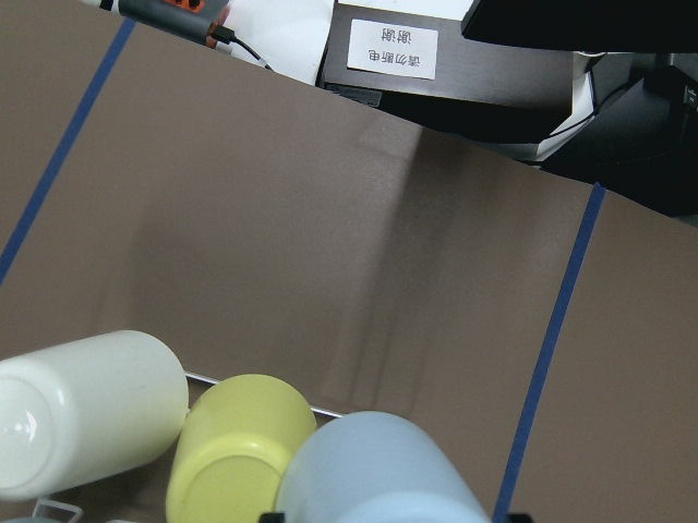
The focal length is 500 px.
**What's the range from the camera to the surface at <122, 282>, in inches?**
About 14.5 inches

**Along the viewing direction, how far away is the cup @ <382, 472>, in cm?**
About 14.5 centimetres

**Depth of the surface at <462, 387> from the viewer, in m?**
About 0.373 metres

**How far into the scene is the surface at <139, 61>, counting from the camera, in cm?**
About 39.9 centimetres

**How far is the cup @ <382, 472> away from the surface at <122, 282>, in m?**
About 0.288 metres

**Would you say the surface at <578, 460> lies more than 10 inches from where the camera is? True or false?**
True

